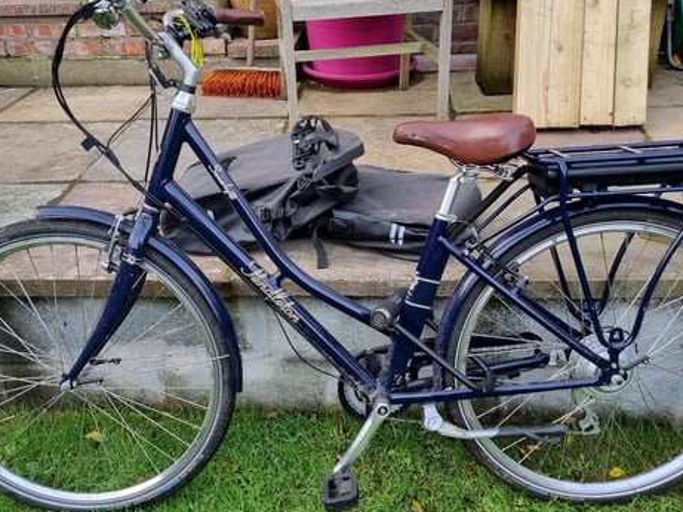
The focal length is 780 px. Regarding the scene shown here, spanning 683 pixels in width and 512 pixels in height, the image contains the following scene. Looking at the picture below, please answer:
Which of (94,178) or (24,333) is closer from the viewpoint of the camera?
(24,333)

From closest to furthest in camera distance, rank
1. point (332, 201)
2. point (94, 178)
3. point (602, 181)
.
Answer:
point (602, 181)
point (332, 201)
point (94, 178)

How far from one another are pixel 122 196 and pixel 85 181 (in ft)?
0.78

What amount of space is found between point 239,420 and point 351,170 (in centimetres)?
80

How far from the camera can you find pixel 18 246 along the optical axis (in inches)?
70.8

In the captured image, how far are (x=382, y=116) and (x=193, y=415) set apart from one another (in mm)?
1683

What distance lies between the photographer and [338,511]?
182cm

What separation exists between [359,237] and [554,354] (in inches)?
24.6

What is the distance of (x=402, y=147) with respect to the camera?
120 inches

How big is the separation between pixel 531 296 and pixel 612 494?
54 centimetres

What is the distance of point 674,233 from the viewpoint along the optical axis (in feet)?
5.73

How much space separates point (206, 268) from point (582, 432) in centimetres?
108

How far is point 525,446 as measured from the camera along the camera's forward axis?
2165 mm

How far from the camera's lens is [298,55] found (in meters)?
3.24

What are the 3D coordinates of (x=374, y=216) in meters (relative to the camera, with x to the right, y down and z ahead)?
(0.09, -0.11, 2.17)

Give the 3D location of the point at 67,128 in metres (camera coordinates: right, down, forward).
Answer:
(-1.20, -0.56, 3.43)

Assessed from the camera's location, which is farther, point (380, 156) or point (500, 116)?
point (380, 156)

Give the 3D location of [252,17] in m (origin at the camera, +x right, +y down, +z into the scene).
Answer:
(-0.20, -0.53, 1.75)

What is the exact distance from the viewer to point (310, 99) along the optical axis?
3716mm

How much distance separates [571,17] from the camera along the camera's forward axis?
293 cm

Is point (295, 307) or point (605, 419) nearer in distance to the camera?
point (295, 307)

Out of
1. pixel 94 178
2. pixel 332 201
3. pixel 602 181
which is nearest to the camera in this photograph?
pixel 602 181

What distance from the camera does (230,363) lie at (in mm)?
1835
